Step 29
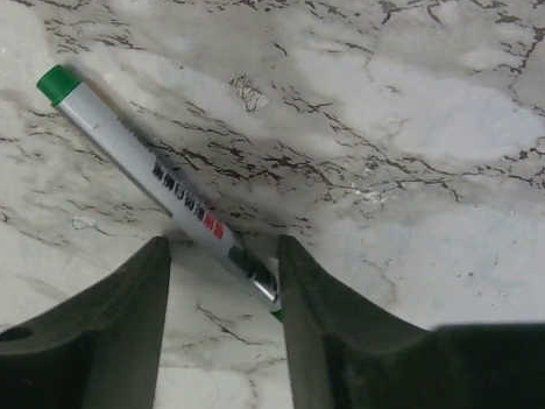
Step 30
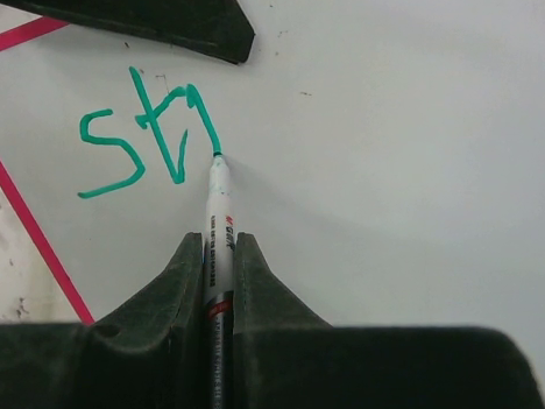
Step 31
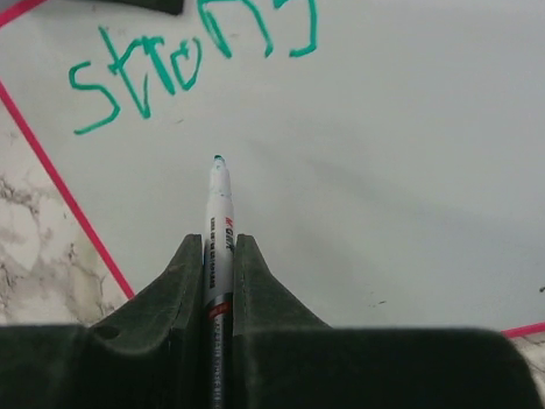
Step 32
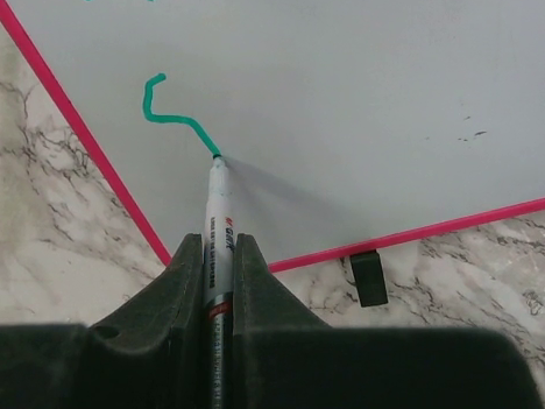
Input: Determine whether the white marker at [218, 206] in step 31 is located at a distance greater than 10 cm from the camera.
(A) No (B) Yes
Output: (B)
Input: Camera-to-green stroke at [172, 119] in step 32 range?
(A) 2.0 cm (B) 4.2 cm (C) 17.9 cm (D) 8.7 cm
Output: (C)
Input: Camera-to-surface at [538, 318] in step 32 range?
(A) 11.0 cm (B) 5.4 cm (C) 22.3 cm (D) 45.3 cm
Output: (C)
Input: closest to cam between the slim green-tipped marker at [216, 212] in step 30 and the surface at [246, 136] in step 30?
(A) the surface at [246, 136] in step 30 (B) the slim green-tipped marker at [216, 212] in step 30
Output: (B)
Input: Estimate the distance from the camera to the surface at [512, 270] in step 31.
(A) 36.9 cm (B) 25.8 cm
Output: (B)
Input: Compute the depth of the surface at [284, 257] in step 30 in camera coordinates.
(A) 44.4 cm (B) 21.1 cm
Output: (B)
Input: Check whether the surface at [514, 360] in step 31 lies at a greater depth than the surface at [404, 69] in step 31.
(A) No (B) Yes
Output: (A)
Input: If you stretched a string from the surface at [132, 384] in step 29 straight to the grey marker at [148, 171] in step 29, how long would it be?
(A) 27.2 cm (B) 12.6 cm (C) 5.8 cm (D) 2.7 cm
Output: (C)
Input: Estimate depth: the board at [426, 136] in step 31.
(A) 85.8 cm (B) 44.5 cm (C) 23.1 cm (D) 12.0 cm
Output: (C)
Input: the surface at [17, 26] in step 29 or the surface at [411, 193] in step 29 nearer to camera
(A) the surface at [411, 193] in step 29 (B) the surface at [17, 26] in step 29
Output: (B)
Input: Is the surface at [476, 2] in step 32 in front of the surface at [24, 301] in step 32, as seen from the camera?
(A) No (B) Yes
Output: (B)
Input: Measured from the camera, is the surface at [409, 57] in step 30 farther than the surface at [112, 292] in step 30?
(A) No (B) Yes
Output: (A)
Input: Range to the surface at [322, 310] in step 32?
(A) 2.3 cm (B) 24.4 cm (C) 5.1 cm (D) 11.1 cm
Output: (B)
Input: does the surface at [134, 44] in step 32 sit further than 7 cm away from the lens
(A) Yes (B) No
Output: (A)
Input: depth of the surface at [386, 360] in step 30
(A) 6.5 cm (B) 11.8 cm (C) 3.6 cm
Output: (C)
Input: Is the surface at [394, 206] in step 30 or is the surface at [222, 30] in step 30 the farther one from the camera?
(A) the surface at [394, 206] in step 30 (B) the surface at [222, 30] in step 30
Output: (A)
